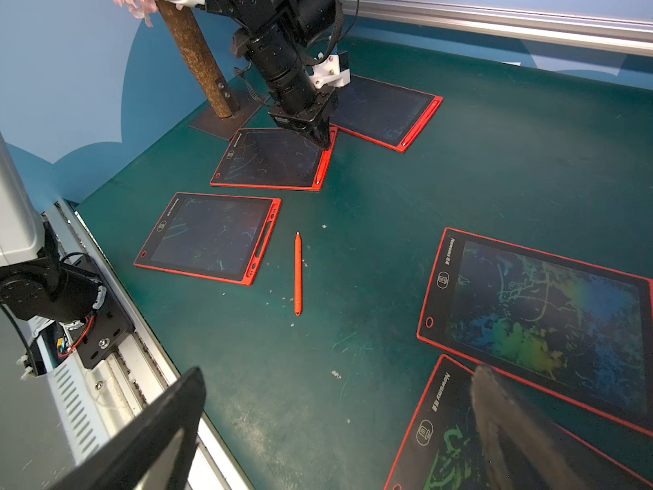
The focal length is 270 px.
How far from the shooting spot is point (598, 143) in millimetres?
384

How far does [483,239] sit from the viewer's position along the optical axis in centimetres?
35.6

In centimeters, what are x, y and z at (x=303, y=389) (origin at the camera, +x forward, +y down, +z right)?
(32.2, 15.3, -2.5)

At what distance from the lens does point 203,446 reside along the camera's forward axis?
32.0cm

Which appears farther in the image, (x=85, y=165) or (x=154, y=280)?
(x=85, y=165)

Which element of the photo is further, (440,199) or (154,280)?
(154,280)

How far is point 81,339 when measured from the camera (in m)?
0.405

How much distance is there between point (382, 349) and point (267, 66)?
0.352 metres

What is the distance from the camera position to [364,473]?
0.908 feet

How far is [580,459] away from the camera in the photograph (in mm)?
61

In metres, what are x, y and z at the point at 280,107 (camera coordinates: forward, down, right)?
(0.403, -0.193, -0.068)

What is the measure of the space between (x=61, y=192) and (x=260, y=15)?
1.874 ft

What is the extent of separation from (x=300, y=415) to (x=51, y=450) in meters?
0.312

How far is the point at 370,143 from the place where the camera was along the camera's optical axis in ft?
1.583

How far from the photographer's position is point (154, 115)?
2.011ft

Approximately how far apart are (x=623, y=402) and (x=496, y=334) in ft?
0.360

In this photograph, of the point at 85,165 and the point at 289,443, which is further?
the point at 85,165

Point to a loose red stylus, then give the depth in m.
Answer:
[298,274], 0.389 m
